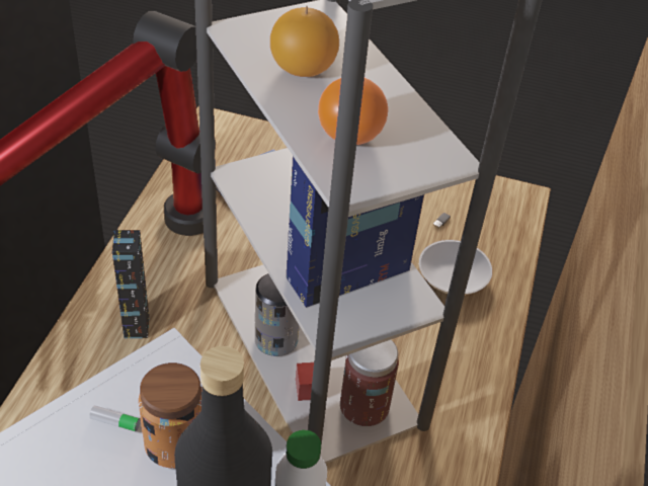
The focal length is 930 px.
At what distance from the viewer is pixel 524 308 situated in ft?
4.89

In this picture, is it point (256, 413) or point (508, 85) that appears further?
point (256, 413)

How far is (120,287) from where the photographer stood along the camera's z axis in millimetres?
1311

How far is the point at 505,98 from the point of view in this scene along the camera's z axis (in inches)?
35.49

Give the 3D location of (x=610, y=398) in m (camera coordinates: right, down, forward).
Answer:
(0.313, 0.170, 1.014)

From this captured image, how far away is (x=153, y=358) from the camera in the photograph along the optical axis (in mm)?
1008

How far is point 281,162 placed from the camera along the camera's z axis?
133.1 centimetres

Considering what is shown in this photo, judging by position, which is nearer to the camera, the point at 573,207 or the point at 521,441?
the point at 521,441

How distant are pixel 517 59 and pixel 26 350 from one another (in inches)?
54.76

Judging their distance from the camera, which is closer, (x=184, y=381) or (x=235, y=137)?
(x=184, y=381)

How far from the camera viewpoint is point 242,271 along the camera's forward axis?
4.909 ft

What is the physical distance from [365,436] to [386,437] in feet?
0.10

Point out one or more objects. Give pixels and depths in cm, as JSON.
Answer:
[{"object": "box", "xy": [131, 282], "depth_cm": 130.7}, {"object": "battery", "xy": [114, 418], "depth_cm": 93.6}, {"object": "can", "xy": [273, 320], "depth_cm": 131.8}, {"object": "jar", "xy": [167, 408], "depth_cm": 84.6}]

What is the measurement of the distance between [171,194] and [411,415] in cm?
56.2

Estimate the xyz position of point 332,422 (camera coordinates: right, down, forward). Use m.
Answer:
(0.012, 0.253, 1.306)

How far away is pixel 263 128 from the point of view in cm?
177.0

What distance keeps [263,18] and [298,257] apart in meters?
0.30

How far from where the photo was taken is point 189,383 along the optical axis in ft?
2.85
